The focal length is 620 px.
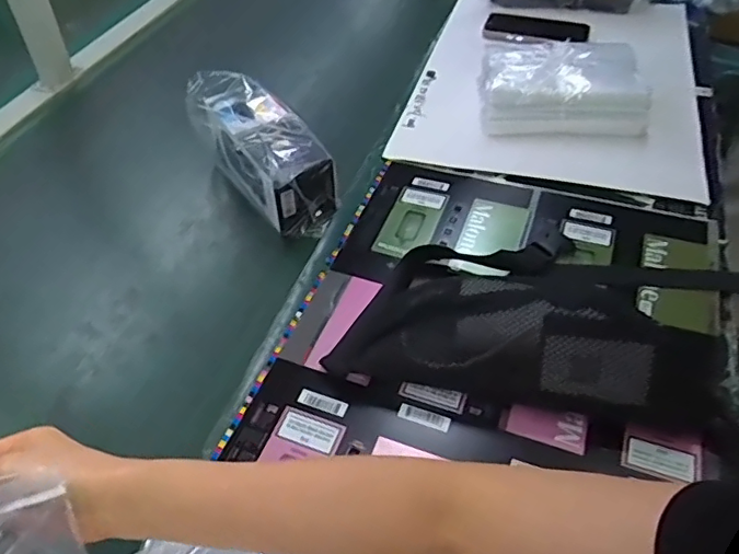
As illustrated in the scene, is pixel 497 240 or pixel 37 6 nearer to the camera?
pixel 497 240

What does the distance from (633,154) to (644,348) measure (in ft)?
1.373

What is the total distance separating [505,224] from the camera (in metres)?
0.675

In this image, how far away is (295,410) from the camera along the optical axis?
1.704 ft

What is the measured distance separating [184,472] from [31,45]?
815 mm

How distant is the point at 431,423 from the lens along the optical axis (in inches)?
20.24

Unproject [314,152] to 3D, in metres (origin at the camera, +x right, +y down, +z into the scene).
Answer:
(-0.058, -0.131, 0.649)

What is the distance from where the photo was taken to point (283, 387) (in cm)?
53.5

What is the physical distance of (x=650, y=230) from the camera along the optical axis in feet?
2.203

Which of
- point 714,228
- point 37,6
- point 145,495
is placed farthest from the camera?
point 37,6

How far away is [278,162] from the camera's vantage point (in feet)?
2.009

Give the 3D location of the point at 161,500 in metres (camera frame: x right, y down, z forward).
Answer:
(-0.121, 0.130, 0.352)

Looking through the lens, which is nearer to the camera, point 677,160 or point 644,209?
point 644,209

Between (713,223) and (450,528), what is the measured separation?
18.88 inches

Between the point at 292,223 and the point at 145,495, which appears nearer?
the point at 145,495

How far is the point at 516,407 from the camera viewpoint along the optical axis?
0.519 metres

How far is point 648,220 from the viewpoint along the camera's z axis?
0.681 m

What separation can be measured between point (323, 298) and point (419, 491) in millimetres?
265

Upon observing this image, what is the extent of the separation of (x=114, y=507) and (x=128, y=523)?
1.3 centimetres

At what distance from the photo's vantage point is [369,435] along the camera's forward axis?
0.509 m

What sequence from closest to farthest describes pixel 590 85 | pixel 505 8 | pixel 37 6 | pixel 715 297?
pixel 715 297, pixel 590 85, pixel 37 6, pixel 505 8

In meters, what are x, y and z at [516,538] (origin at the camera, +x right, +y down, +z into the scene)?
(0.083, 0.149, 0.357)

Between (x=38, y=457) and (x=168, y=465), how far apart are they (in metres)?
0.078
